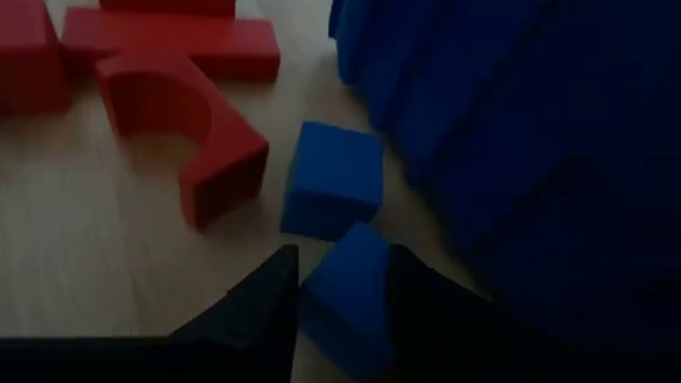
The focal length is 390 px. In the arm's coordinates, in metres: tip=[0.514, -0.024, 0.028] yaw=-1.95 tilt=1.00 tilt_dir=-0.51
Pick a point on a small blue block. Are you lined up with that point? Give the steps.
Small blue block: pixel (345, 294)
Going straight down, the gripper lands at: (340, 265)
Offset right in the image ≈ 0.000 m
Offset up in the image ≈ -0.009 m
Image right, in the arm's axes = (cos(yaw), sin(yaw)) = (cos(-1.95), sin(-1.95)) = (-0.370, -0.929)
Image up, in the arm's axes = (-sin(yaw), cos(yaw)) = (0.929, -0.370)
Move = offset right · image right + offset up · image up = 0.000 · (-0.370, -0.929) + (-0.009) · (0.929, -0.370) = (-0.008, 0.003) m
Goal = tip + move = (0.514, -0.024) + (-0.008, 0.003) = (0.506, -0.021) m
Distance to move = √((-0.008)² + 0.003²) = 0.009 m
Lined up (within 0.02 m)? 0.009 < 0.02, so yes
